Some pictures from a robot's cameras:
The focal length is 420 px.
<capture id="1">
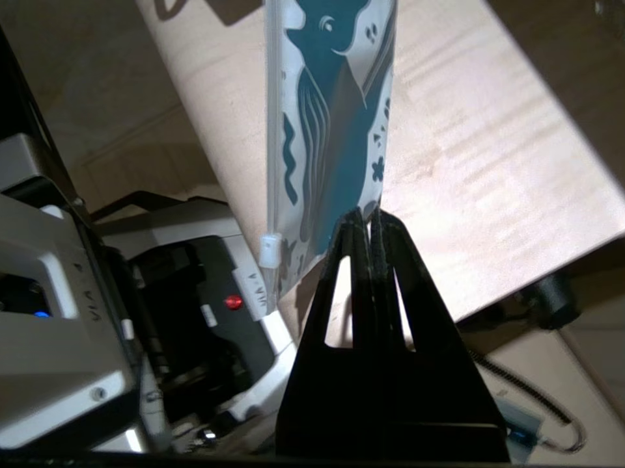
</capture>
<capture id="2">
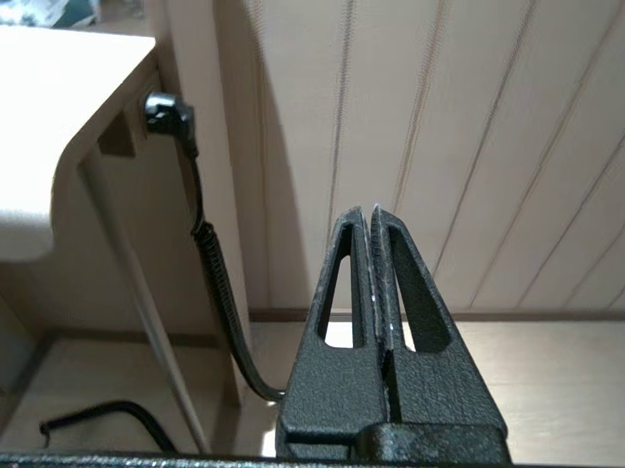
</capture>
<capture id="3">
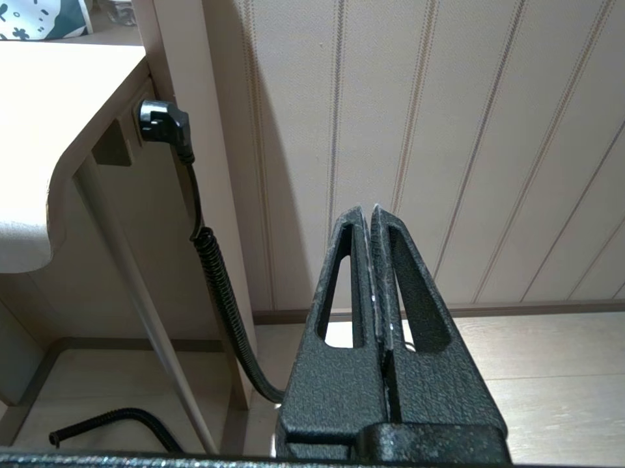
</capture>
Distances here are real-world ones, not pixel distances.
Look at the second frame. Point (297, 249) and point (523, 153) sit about 45.5 cm from each other.
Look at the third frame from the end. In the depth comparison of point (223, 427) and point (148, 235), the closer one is point (223, 427).
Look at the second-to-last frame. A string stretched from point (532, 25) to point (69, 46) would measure 53.8 cm.
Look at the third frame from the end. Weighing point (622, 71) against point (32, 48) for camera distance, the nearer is point (622, 71).
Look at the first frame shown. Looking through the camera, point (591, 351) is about 84.3 cm away.
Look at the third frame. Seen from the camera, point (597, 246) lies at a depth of 87.4 cm.
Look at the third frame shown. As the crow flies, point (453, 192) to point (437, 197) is 3.0 cm.
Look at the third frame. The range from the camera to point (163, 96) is 39.0 cm.
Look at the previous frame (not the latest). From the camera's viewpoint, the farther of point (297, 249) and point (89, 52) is point (297, 249).
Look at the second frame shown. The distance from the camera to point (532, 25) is 53.7 cm.
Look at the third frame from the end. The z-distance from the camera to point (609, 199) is 23.1 cm.
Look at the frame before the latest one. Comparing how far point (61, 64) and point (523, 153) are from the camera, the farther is point (523, 153).
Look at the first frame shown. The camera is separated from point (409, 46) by 26.7 cm.
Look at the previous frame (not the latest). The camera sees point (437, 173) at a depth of 71.6 cm.
